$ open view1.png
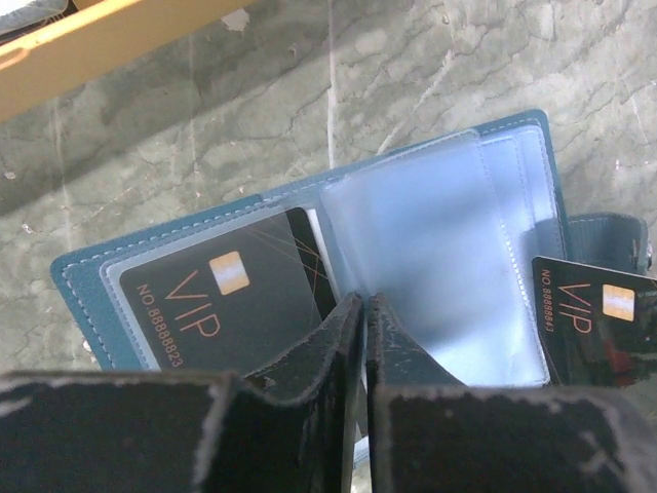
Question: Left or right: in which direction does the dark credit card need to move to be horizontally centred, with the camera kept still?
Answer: right

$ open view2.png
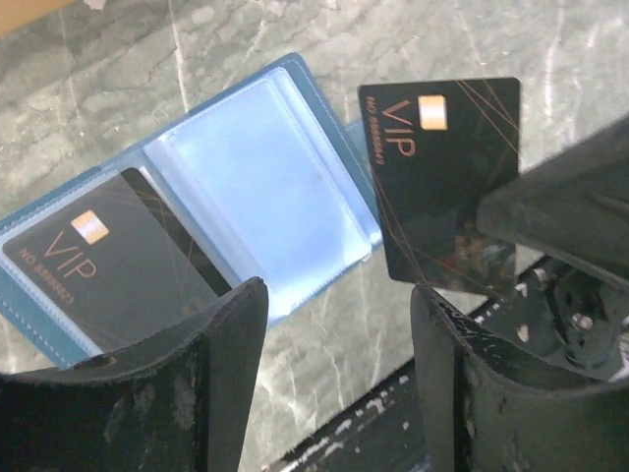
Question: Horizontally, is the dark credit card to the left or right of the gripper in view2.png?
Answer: right

